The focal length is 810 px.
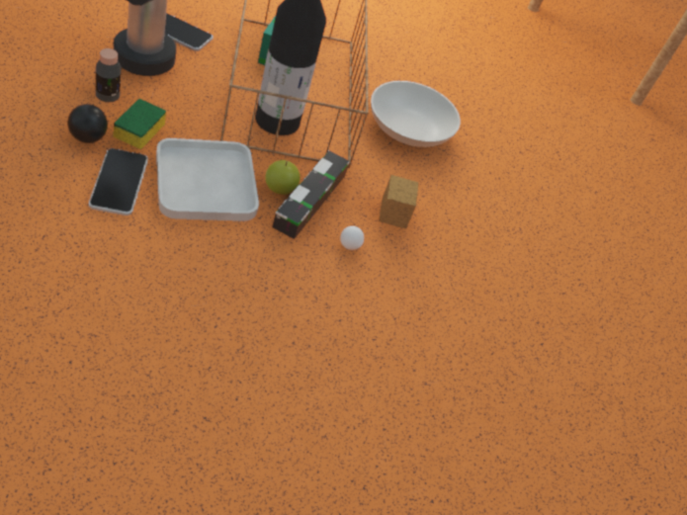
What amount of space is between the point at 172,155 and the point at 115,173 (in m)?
0.114

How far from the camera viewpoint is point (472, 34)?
6.348 feet

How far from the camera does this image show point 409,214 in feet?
4.633

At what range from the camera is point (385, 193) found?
1.452 m

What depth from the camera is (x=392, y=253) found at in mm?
1393

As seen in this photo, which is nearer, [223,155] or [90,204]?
[90,204]

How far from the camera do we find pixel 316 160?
1.497 m

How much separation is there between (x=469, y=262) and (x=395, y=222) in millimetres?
146

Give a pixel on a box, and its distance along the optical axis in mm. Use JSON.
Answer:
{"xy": [398, 202], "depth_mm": 1396}

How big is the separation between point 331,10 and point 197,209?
736mm

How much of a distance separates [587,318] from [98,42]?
3.480 ft

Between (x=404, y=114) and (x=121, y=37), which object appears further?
(x=404, y=114)

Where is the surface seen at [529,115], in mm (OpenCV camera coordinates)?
(403, -309, 1769)

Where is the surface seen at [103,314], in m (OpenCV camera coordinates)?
(-0.350, 0.084, 1.168)

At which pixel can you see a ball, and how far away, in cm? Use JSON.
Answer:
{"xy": [87, 124], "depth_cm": 134.2}

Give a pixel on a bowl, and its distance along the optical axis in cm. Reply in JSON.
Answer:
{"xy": [414, 114], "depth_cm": 166.3}

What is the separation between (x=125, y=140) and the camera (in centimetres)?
140.8

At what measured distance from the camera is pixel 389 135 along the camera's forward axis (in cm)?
157.0

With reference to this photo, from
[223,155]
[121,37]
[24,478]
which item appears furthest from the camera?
[121,37]

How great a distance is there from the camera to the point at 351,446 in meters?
1.126
